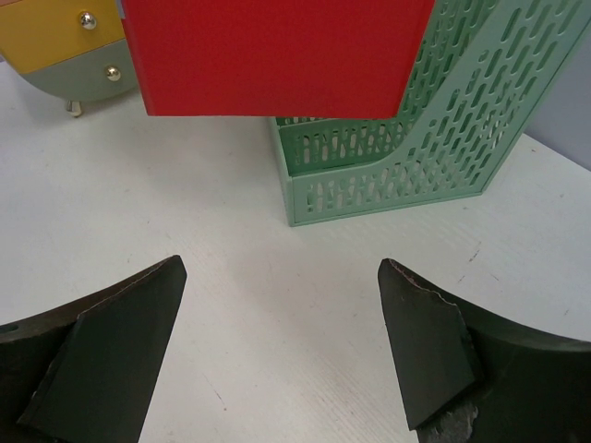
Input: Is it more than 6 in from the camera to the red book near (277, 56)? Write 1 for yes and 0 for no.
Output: 1
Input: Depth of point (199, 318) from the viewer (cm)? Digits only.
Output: 39.0
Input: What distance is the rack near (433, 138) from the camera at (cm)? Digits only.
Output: 36.4
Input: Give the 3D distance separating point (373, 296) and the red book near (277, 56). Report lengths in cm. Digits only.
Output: 25.9
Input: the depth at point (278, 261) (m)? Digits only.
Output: 0.425
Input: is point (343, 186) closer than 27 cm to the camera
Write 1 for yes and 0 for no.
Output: 0
